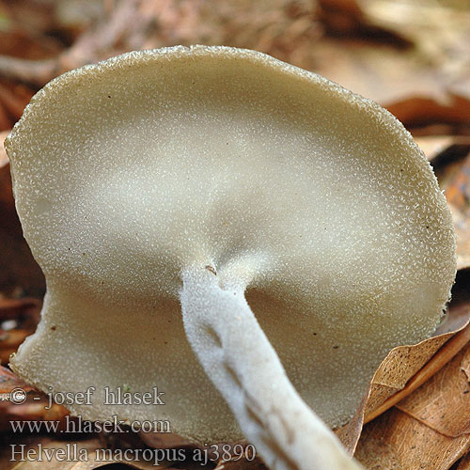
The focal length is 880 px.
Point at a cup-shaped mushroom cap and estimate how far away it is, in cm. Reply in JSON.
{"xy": [228, 215], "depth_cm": 6.4}
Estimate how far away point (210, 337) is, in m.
0.060
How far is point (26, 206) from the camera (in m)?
0.065
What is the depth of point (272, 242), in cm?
6.4
